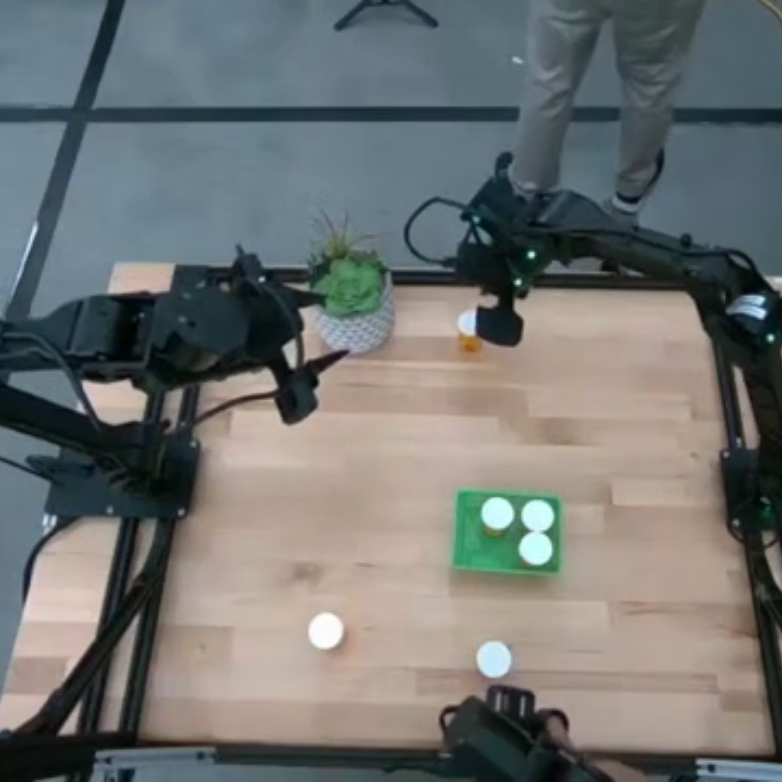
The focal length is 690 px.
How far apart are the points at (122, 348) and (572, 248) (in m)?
0.500
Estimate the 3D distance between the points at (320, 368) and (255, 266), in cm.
12.6
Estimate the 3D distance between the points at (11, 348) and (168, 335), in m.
0.159
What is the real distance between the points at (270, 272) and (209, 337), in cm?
16.9
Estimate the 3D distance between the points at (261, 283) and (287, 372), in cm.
10.2
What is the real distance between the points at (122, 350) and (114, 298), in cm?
5.5
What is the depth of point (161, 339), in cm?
61.5
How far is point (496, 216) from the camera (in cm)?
88.0
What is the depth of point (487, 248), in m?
0.953
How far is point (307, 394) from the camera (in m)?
0.701
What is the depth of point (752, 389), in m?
0.842
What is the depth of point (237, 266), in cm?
72.1
